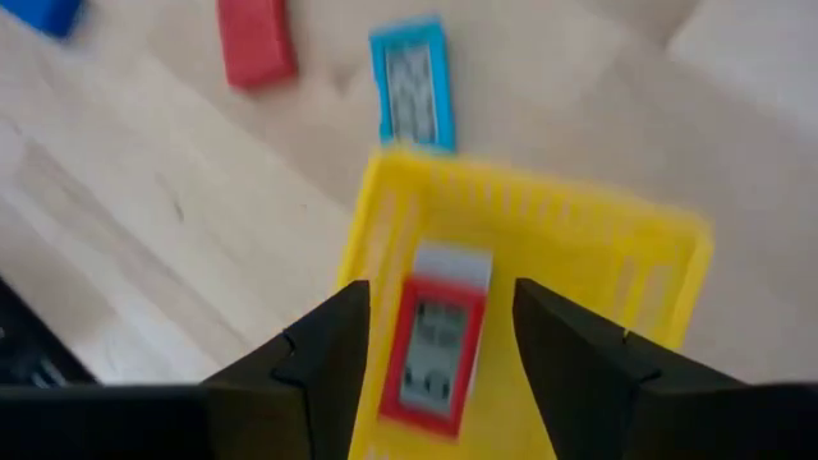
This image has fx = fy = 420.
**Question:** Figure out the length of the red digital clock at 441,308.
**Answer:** Approximately 6.1 cm.

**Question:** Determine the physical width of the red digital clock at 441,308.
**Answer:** Approximately 3.4 cm.

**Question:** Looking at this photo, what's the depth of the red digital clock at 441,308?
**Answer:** Approximately 17.0 cm.

